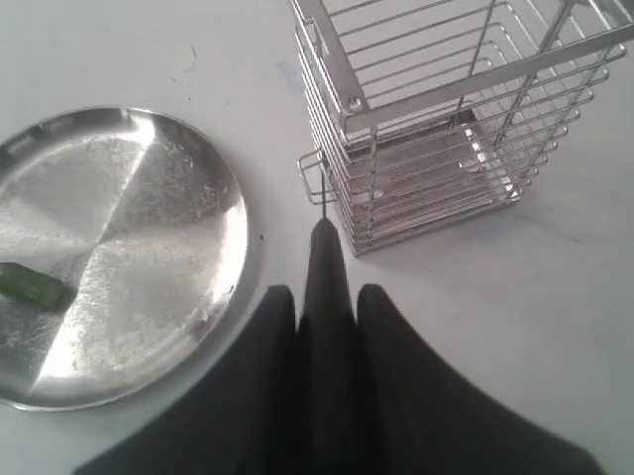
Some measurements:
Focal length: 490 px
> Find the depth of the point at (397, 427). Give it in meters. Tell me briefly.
The depth of the point at (397, 427) is 0.065 m.
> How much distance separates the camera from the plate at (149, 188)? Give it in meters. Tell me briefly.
The plate at (149, 188) sits 0.474 m from the camera.
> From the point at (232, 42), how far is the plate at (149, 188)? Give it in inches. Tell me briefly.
The 3D distance between the point at (232, 42) and the plate at (149, 188) comes to 8.5 in.
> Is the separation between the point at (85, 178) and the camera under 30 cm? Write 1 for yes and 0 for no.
0
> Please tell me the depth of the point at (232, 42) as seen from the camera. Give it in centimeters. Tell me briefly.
Measured from the camera, the point at (232, 42) is 57.7 cm away.
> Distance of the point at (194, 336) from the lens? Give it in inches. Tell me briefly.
Along the camera's viewing axis, the point at (194, 336) is 15.9 in out.
